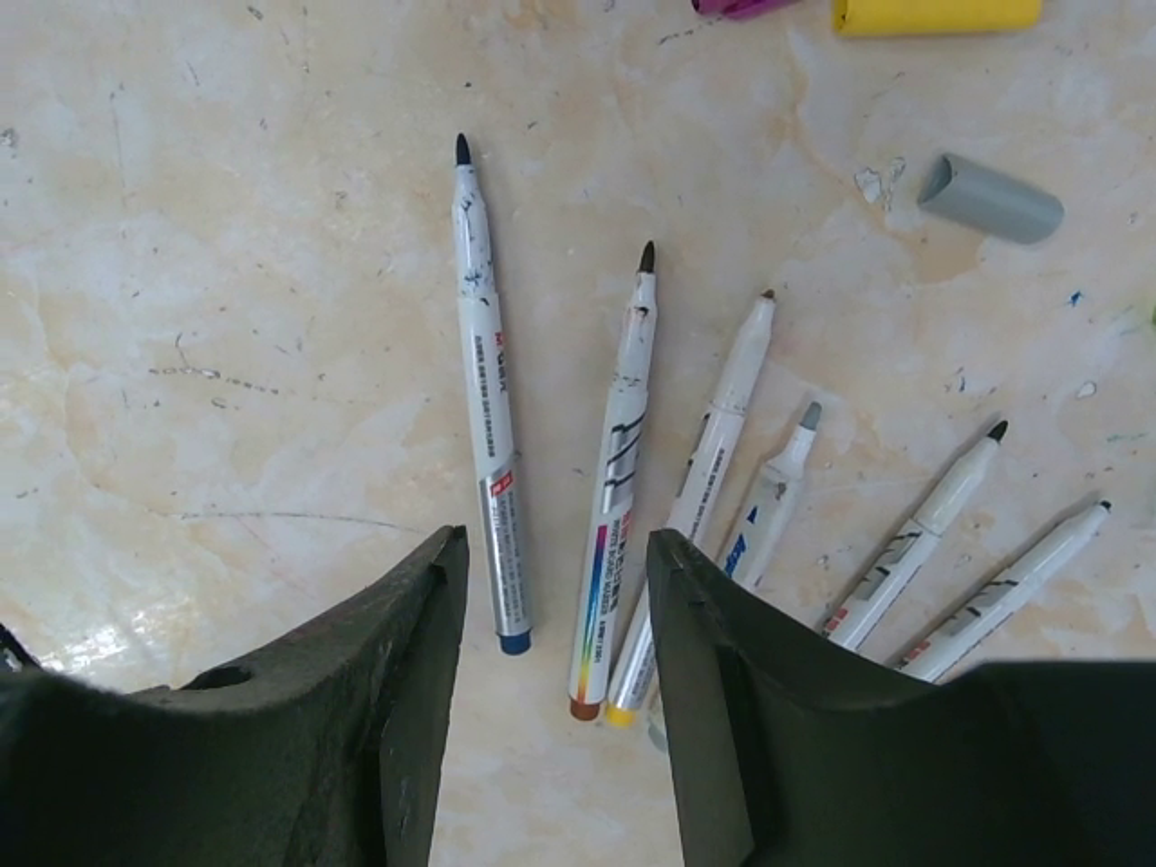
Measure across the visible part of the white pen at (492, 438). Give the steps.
True size ≈ 13.5 cm
Opposite edges: (462, 136), (514, 655)
Apparent size = sqrt((514 - 462)^2 + (655 - 136)^2) = 522 px
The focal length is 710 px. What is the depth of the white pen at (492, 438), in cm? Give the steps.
Distance = focal length * true size / apparent size = 710 * 13.5 / 522 = 18.4 cm
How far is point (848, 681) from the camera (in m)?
0.069
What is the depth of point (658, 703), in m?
0.210
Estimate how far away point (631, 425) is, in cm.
17.8
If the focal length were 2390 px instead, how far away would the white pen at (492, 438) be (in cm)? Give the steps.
Distance = focal length * true size / apparent size = 2390 * 13.5 / 522 = 61.8 cm
